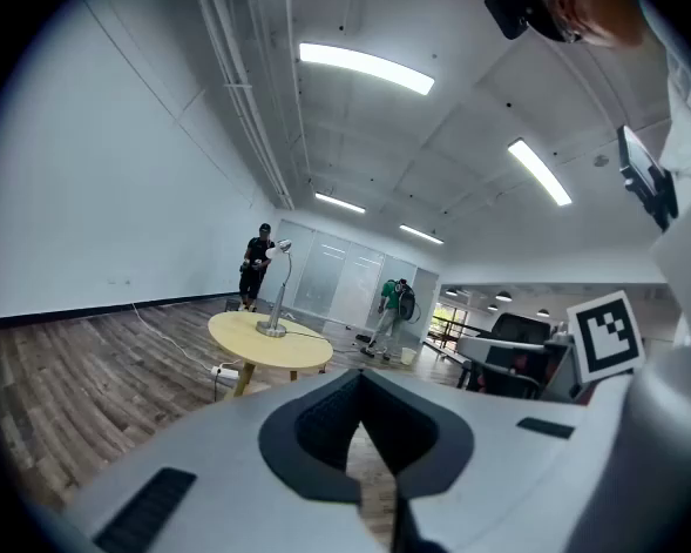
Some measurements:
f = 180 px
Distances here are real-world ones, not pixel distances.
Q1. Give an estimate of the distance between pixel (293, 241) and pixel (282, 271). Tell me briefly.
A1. As the crow flies, pixel (293, 241) to pixel (282, 271) is 3.3 feet.

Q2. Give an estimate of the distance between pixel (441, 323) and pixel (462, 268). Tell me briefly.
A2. As the crow flies, pixel (441, 323) to pixel (462, 268) is 7.0 feet.

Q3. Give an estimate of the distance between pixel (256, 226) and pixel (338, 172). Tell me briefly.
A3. As the crow flies, pixel (256, 226) to pixel (338, 172) is 8.6 feet.

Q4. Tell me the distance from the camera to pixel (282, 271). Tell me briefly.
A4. The camera's distance to pixel (282, 271) comes out to 17.1 feet.

